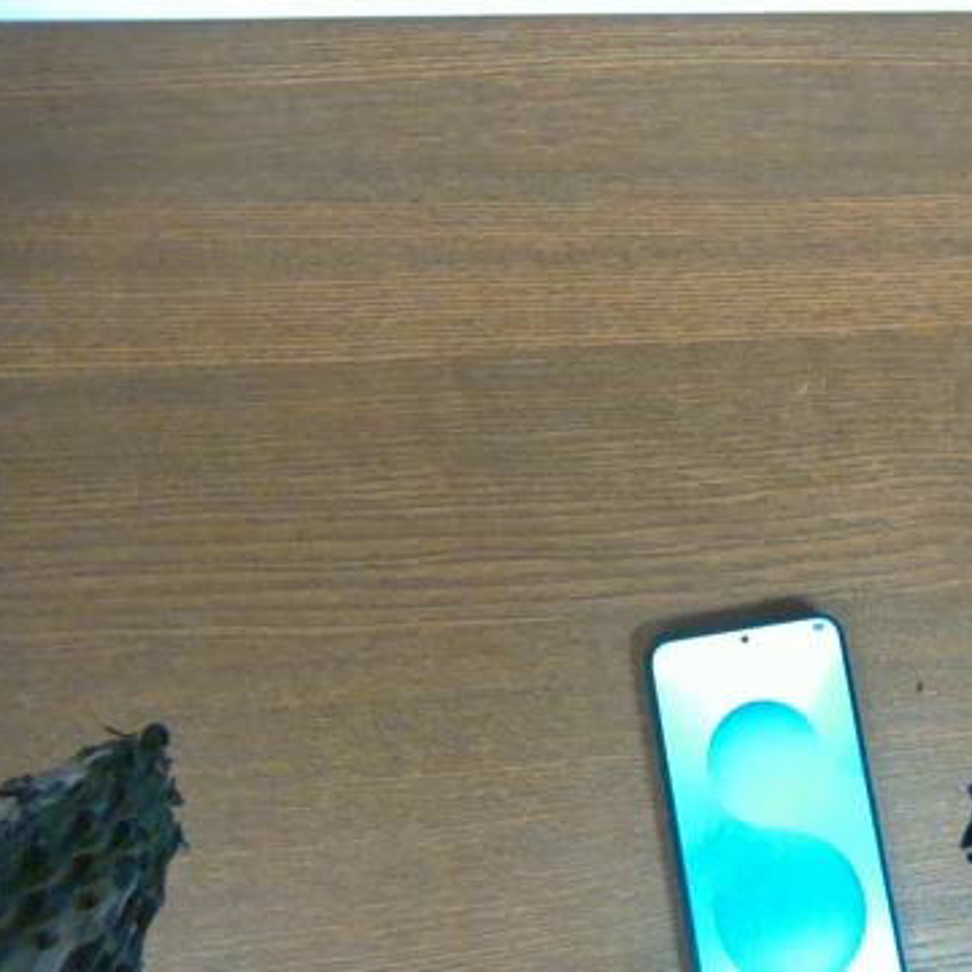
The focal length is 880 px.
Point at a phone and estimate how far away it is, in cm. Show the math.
Location: (781, 851)
Opposite edges: (673, 819), (870, 789)
Size in pixels = √((870 − 673)² + (819 − 789)²) = 199 px
Actual size ≈ 7.5 cm
Depth = focal length × actual size ÷ size in pixels = 880 × 7.5 ÷ 199 = 33.2 cm
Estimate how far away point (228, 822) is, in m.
0.311
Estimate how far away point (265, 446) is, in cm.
33.4
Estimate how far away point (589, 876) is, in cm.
31.9
